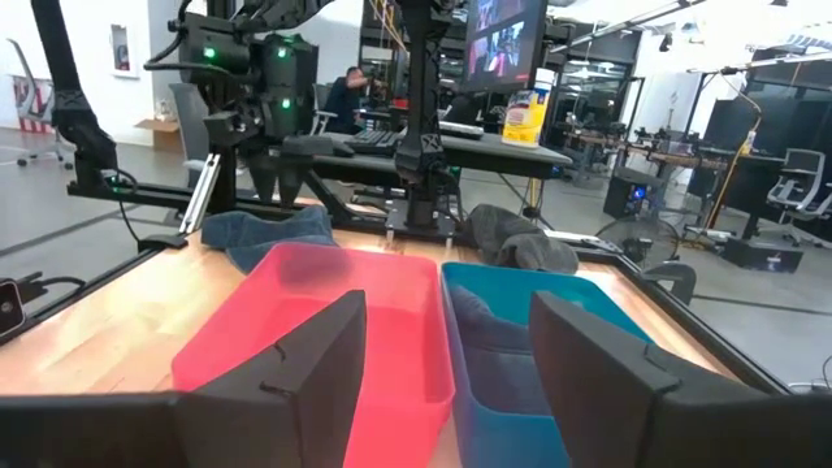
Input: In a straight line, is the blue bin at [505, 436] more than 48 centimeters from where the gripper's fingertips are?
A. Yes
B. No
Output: B. No
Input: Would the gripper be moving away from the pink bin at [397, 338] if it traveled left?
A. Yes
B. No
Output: B. No
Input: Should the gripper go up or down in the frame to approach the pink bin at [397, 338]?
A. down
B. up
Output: A. down
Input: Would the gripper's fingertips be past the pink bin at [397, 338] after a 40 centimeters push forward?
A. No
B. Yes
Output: B. Yes
